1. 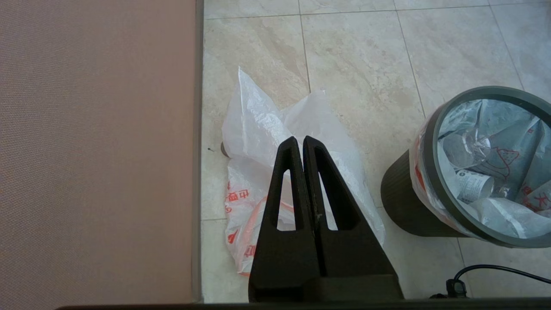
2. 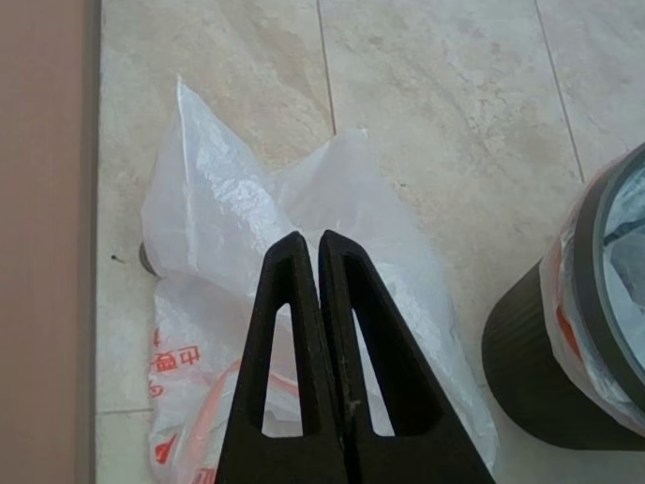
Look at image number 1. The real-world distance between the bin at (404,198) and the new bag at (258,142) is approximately 311 millimetres.
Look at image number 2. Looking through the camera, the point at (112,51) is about 818 millimetres away.
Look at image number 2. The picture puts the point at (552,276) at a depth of 459 millimetres.
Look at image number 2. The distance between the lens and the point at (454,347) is 549 millimetres.
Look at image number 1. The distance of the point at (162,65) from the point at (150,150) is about 172 millimetres.
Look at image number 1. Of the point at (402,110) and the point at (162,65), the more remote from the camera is the point at (402,110).
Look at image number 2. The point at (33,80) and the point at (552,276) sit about 466 millimetres from each other.
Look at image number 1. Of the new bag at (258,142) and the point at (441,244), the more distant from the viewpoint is the point at (441,244).
